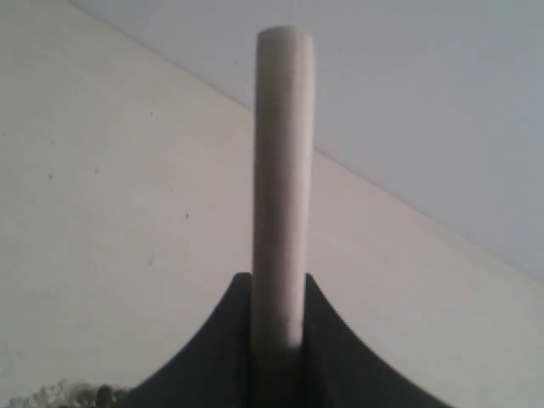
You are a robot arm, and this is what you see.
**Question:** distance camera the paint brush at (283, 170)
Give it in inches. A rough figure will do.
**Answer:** Roughly 3 inches from the viewpoint.

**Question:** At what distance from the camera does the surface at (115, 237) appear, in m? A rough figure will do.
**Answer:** Roughly 0.28 metres.

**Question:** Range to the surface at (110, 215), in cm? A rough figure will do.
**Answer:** Roughly 29 centimetres.

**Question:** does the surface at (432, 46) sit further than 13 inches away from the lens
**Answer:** Yes.

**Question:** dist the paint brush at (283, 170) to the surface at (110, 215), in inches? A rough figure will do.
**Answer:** Estimated: 9 inches.

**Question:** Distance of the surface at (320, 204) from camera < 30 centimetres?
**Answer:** No.

